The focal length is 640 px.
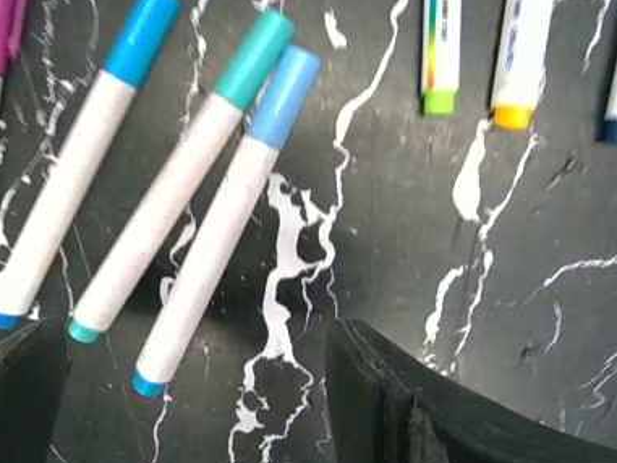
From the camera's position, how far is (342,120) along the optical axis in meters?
0.207

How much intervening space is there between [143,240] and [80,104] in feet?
0.163

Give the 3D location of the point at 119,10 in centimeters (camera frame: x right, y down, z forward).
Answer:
(-6.1, -7.1, 20.1)

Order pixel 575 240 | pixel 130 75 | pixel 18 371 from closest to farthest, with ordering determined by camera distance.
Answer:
pixel 18 371 < pixel 130 75 < pixel 575 240

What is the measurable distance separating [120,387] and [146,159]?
3.16 inches

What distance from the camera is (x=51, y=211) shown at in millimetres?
199

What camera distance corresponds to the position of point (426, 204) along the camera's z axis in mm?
212

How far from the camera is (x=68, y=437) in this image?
0.714 feet

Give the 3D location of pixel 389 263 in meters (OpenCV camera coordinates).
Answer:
(0.026, 0.011, 0.214)

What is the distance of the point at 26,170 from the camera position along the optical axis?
8.09 inches

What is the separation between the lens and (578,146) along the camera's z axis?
211 millimetres

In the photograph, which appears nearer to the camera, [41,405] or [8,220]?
[41,405]

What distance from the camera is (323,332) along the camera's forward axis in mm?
216

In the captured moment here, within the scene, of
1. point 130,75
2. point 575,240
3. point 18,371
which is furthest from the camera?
point 575,240

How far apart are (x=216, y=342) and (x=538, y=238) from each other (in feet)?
0.363

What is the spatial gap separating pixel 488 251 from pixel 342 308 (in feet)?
0.165

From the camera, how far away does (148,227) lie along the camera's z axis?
20.3cm

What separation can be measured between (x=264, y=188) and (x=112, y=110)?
0.055m

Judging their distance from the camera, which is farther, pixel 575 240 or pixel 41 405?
pixel 575 240

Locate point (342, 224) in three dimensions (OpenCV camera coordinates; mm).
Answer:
(11, -2, 211)

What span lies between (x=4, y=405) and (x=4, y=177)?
0.128m

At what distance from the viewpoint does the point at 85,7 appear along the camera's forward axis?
0.200 meters
